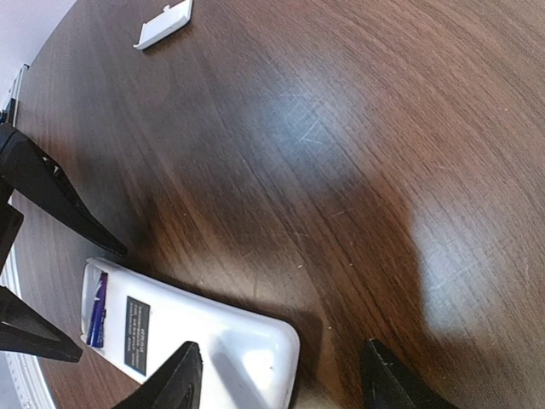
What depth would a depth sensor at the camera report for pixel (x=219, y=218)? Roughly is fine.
about 13 cm
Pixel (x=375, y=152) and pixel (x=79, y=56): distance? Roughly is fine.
about 33 cm
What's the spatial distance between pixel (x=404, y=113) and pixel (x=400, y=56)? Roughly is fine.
about 3 cm
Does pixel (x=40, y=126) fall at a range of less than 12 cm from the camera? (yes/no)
no
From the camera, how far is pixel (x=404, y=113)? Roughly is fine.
about 11 cm
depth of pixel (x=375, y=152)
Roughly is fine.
about 11 cm
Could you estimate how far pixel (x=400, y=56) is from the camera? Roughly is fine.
about 11 cm
